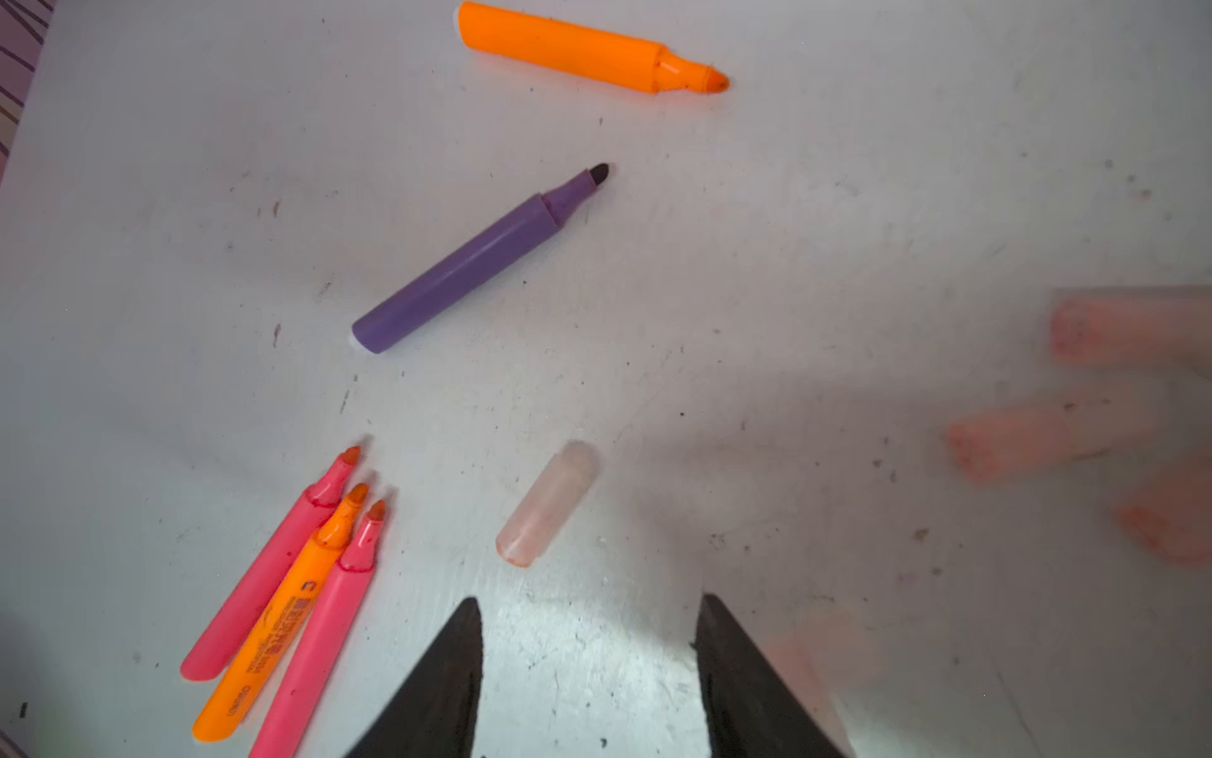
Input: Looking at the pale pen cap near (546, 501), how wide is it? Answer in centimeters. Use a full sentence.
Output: To fit around the pale pen cap near (546, 501), the fingers should spread 1.7 cm.
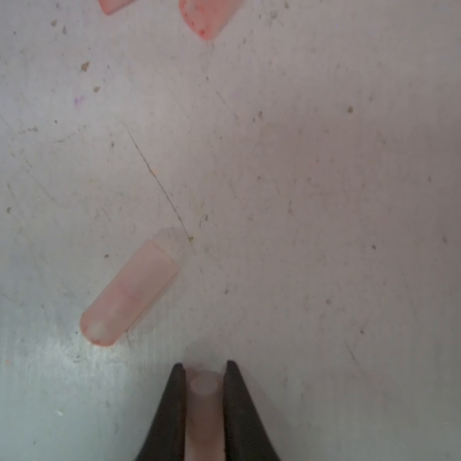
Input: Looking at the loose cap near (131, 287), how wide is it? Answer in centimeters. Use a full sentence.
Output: To fit around the loose cap near (131, 287), the fingers should spread 1.7 cm.
